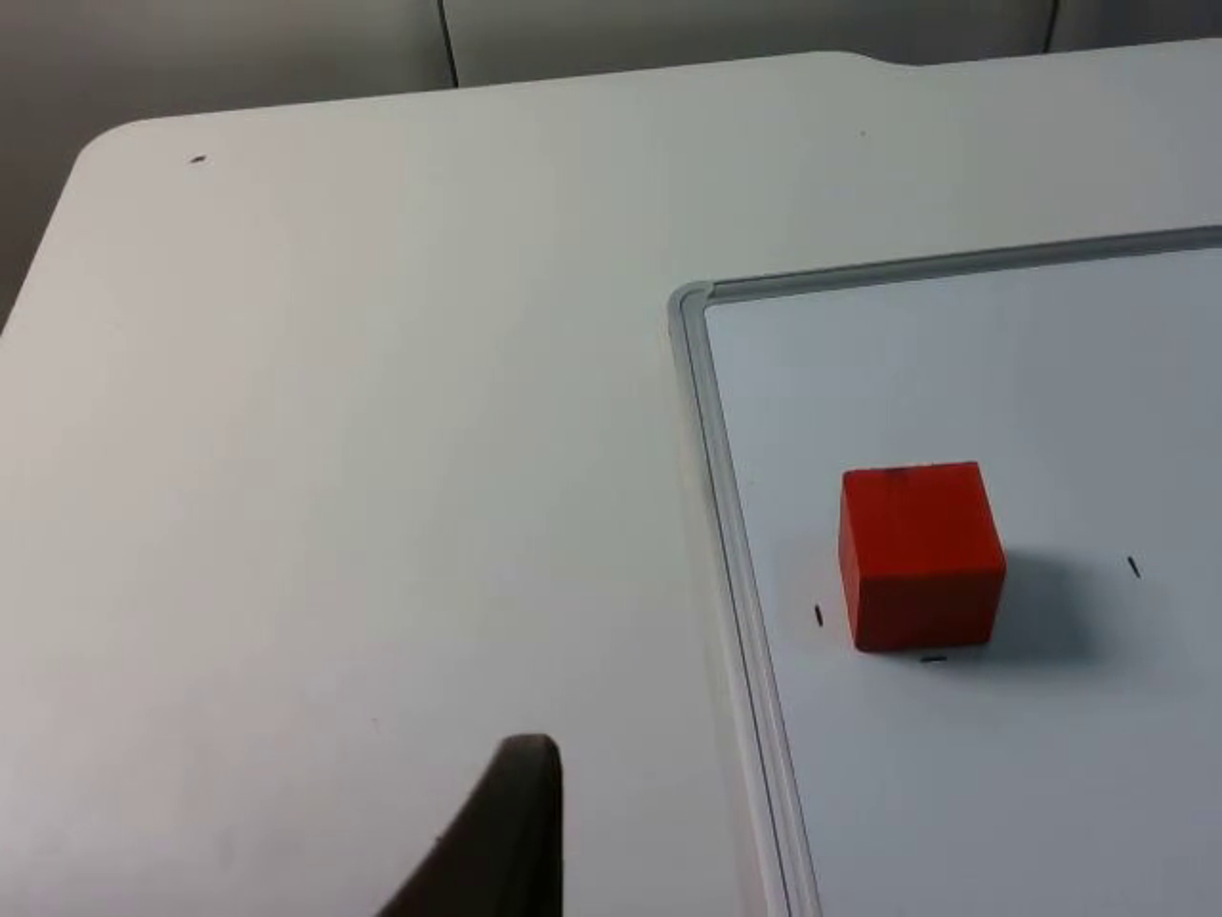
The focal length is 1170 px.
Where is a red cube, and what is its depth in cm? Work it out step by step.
Position in the image: (923, 558)
Edge pixels: (916, 466), (928, 645)
Apparent span = √((928 - 916)² + (645 - 466)²) = 179 px
Actual span ≈ 6.8 cm
Depth = focal length · actual span / apparent span = 1170 · 6.8 / 179 = 44.4 cm
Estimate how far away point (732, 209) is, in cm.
64.9
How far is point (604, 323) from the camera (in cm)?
59.3
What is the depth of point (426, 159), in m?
0.707
